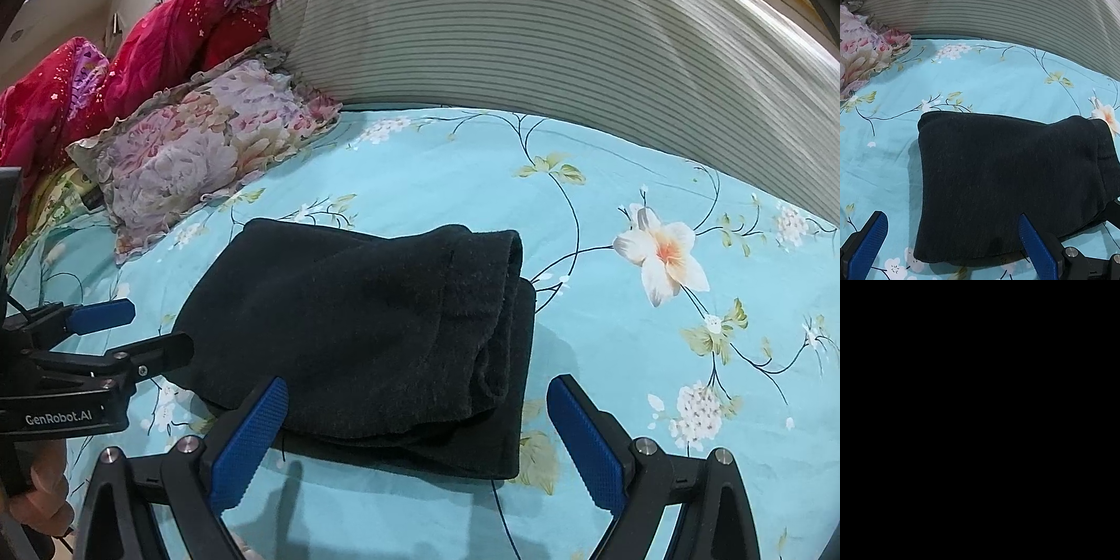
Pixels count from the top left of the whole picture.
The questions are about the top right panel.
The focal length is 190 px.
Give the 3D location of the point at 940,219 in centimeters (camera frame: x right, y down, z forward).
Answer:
(-3.4, 7.1, 15.4)

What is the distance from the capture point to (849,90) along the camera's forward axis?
299mm

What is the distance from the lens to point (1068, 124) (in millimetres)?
210

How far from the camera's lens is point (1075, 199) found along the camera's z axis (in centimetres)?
17.3

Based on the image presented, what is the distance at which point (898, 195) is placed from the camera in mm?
202

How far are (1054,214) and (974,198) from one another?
0.274ft

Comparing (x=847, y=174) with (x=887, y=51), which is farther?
(x=887, y=51)

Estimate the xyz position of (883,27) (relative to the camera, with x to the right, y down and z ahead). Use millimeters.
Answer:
(-251, -329, 398)

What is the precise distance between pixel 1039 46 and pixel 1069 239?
1.383ft

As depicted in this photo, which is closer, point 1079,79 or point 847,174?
point 847,174

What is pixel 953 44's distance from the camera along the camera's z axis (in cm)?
41.1

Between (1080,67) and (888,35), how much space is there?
515 mm

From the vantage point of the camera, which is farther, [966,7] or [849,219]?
[966,7]

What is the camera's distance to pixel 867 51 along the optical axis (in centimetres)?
32.2

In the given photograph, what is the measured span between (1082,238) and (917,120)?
0.984 feet

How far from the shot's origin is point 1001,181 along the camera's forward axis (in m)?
0.175

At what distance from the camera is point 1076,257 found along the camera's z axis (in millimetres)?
64
